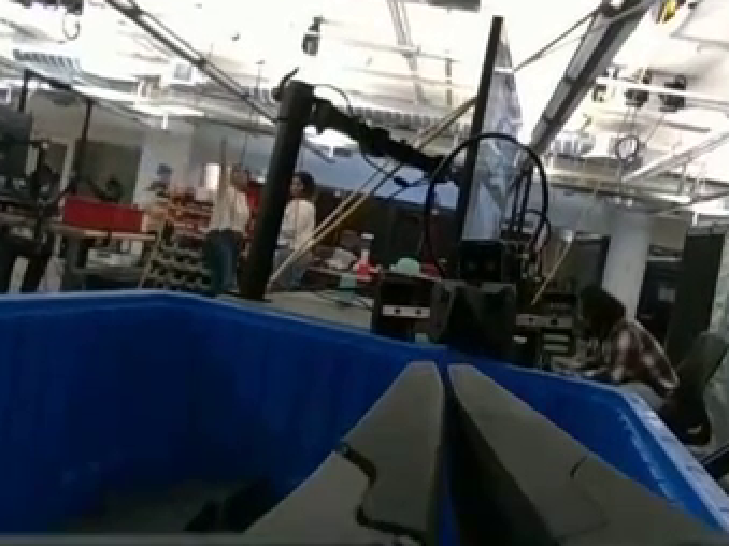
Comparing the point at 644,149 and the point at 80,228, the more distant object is the point at 644,149.
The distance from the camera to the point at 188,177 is 218.9 inches.
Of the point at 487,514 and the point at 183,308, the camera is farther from the point at 183,308.
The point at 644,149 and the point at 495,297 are 192.9 inches apart.
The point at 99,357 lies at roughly 22.3 inches from the camera.
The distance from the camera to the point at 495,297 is 23.1 inches.
